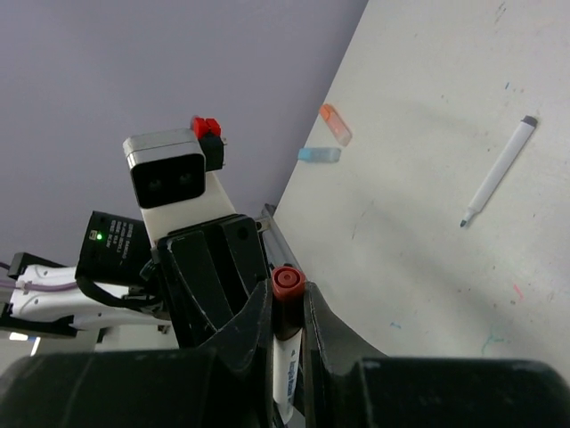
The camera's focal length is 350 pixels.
> What's the camera depth reading for point (134, 119), in centimeters?
By my estimate, point (134, 119) is 60.8cm from the camera.
> What's the camera depth reading for point (386, 65), in centimeters?
By my estimate, point (386, 65) is 51.1cm from the camera.
> What's the camera depth reading for point (384, 335), in centimeters?
By my estimate, point (384, 335) is 40.1cm from the camera.
> What's the camera depth reading for point (492, 132), in centimeters?
By my estimate, point (492, 132) is 33.5cm from the camera.
> What's the camera depth reading for point (489, 83), in centimeters?
By my estimate, point (489, 83) is 35.0cm from the camera.
> What's the camera depth reading for point (144, 139), in centimeters?
By my estimate, point (144, 139) is 19.6cm from the camera.
> How much distance separates the camera from point (120, 67), in centimeters?
The depth at point (120, 67) is 56.3cm.
